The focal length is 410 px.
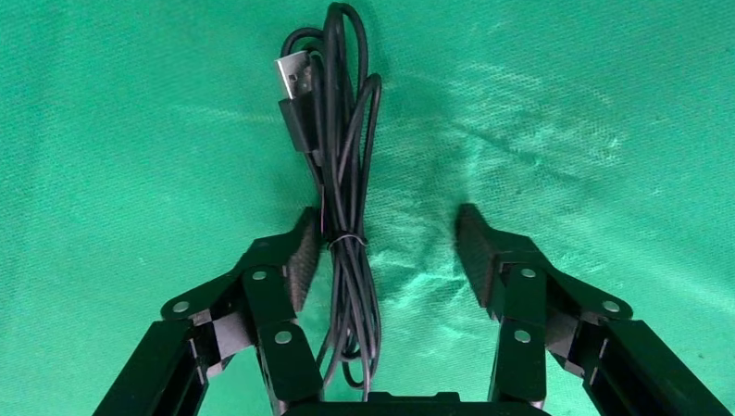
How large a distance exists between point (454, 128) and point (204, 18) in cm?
9.2

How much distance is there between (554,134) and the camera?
14.9 centimetres

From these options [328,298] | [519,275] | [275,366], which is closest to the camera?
[275,366]

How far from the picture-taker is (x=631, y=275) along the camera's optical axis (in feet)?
0.57

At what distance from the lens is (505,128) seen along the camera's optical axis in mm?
147

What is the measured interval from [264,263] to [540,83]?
111 millimetres

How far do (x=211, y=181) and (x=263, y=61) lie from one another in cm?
4.8

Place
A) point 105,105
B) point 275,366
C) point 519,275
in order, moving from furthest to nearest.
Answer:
point 105,105 → point 519,275 → point 275,366

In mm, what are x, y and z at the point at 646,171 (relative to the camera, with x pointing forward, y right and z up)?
(155, 108, 14)

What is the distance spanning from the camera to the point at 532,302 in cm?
10.3

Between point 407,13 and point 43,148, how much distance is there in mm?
138

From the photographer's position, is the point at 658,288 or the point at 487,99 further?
the point at 658,288

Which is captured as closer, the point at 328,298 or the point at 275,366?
the point at 275,366

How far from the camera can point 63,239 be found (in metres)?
0.16

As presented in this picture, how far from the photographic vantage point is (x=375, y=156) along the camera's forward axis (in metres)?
0.15

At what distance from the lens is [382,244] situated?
162 mm

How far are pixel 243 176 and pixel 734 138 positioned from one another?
0.607ft

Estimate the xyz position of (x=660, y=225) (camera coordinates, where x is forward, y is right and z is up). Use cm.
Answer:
(16.4, 12.0, -0.7)

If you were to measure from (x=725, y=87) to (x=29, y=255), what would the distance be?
0.894ft

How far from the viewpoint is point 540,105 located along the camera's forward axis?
0.14 m

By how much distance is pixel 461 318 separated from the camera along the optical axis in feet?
0.58

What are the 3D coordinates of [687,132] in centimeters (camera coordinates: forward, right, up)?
(15.0, 11.9, 2.8)

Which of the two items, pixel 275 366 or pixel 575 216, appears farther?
pixel 575 216
